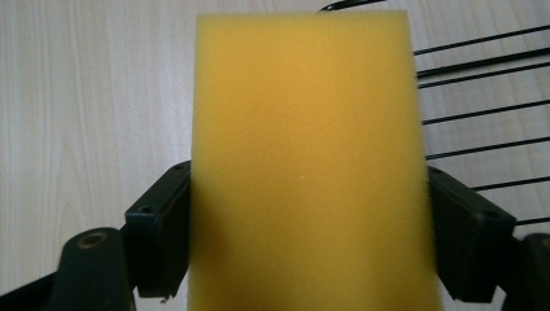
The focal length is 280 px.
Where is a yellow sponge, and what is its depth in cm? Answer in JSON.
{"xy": [311, 242], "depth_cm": 7.3}
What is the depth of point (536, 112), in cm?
16.3
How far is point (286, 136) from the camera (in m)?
0.08
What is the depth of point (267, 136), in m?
0.08
